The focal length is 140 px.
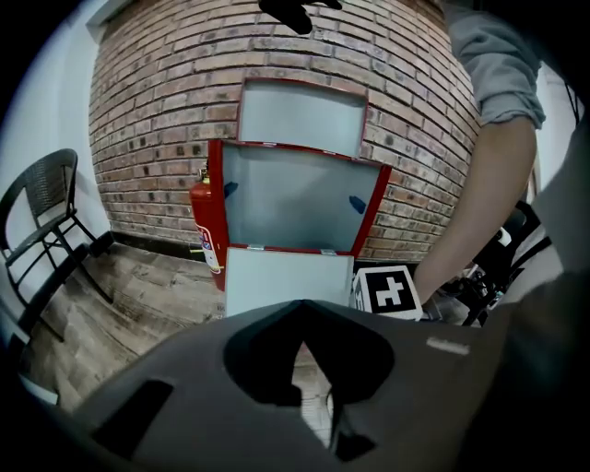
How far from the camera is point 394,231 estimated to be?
57.7cm

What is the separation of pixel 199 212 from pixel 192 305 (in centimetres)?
38.7

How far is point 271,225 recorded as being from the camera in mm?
478

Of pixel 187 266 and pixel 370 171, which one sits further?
pixel 187 266

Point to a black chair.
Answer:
[42,230]

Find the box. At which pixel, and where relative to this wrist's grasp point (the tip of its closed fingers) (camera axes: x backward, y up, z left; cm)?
[296, 198], offset (-32.0, 16.9, 1.4)

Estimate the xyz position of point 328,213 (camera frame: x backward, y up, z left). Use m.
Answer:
(-0.457, 0.073, -0.102)

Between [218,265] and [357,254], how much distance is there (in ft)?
1.433

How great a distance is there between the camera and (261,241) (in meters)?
0.515

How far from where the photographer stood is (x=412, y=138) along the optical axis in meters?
0.355

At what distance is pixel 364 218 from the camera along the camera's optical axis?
29.9 centimetres

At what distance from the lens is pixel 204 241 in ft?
1.242

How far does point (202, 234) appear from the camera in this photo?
365mm

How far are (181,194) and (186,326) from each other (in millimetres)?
502

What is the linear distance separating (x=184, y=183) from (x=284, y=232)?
16.96 inches

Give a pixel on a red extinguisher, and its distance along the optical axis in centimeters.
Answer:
(205, 230), 35.6 centimeters

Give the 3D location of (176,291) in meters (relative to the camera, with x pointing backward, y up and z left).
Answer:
(-0.459, -0.244, 0.523)

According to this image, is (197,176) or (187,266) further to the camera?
(187,266)

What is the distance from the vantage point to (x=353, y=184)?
0.378 m
